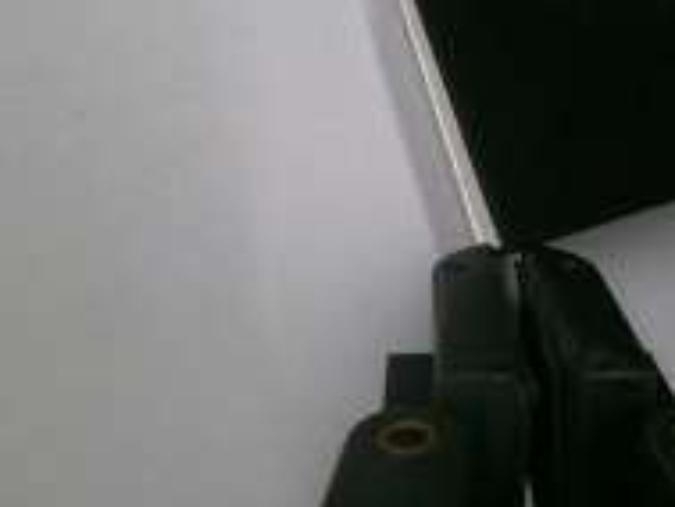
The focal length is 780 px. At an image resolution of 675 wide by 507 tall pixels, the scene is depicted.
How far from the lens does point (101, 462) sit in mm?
117

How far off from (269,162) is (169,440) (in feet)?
0.14

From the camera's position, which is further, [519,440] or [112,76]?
[112,76]

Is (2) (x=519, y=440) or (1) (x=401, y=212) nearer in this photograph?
(2) (x=519, y=440)

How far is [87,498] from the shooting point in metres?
0.12

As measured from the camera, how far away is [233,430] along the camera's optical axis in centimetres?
11.4

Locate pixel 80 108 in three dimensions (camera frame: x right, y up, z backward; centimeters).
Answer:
(-3.9, 2.2, -12.5)

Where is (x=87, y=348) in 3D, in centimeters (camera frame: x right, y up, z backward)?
(-3.6, -1.4, -11.9)

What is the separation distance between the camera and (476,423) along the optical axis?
0.07 m

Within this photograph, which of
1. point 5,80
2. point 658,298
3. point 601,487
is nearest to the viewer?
point 601,487

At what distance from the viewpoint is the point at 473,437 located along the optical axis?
0.07m

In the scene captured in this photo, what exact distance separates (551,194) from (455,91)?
0.02 m

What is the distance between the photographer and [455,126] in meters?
0.12

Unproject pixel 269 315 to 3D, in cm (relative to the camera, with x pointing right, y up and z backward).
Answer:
(-0.9, -0.9, -11.6)

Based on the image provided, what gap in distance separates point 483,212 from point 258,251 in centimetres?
3.4

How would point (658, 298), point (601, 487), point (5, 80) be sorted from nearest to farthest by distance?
point (601, 487) < point (658, 298) < point (5, 80)

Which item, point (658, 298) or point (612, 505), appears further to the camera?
point (658, 298)

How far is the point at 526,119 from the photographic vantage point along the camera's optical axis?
11.1 centimetres

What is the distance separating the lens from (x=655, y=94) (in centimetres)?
10.7

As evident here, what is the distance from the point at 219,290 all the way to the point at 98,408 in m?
0.02

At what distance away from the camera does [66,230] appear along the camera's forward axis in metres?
0.12
